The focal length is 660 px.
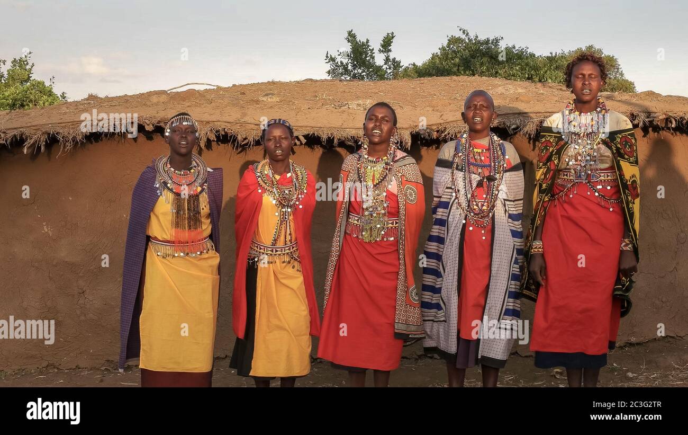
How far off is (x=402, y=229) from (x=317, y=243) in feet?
6.41

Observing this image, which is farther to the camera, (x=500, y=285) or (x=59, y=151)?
(x=59, y=151)

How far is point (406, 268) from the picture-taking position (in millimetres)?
4816

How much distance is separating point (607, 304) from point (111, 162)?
15.2 ft

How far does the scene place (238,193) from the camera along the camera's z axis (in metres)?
4.97

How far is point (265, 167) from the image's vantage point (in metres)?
4.98

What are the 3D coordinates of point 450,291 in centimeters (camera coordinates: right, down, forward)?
(76, 53, 476)

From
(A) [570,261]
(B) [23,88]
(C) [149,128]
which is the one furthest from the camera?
(B) [23,88]

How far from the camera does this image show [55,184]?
6441 millimetres

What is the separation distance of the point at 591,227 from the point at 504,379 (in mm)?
2080

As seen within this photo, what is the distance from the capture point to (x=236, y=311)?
4.90m

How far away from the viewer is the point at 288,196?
4898 millimetres

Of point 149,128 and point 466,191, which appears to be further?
point 149,128

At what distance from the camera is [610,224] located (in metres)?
4.62

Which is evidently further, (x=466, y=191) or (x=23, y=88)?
(x=23, y=88)

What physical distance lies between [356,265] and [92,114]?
3388 mm

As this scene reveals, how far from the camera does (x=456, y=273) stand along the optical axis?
15.6 ft

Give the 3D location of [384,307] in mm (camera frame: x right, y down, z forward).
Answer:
(292, 650, 4785)

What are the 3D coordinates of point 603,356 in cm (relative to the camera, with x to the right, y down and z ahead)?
(182, 97, 464)

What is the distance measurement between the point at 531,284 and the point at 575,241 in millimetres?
446

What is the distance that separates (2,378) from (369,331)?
12.4 feet

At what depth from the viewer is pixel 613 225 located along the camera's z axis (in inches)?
182

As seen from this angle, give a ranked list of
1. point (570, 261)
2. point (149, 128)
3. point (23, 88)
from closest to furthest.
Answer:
point (570, 261) → point (149, 128) → point (23, 88)
